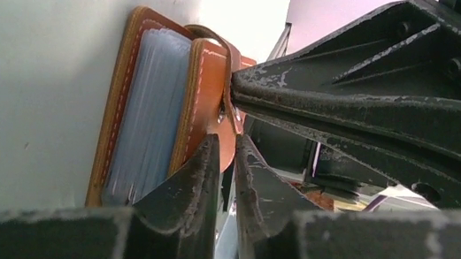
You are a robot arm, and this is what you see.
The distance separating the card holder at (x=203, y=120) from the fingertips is 1in.
